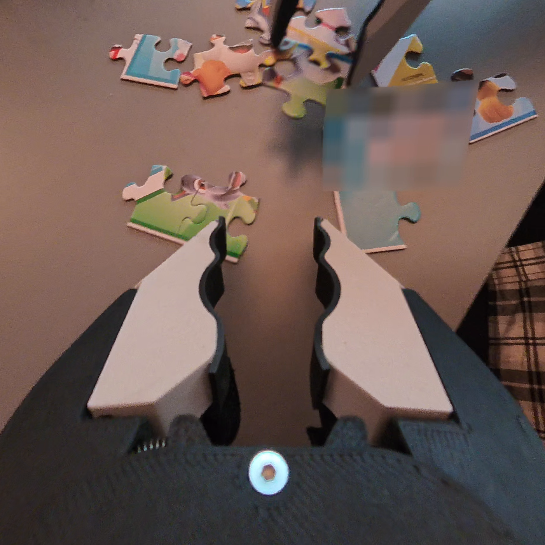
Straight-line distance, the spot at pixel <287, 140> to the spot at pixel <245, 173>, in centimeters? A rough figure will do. approximately 3 cm
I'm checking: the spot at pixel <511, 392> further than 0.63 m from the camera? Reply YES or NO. NO
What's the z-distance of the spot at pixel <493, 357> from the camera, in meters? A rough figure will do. approximately 0.28 m
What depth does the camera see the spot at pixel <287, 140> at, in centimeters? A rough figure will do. approximately 18 cm
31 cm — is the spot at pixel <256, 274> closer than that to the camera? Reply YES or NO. YES
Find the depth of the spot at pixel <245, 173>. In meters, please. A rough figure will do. approximately 0.18 m
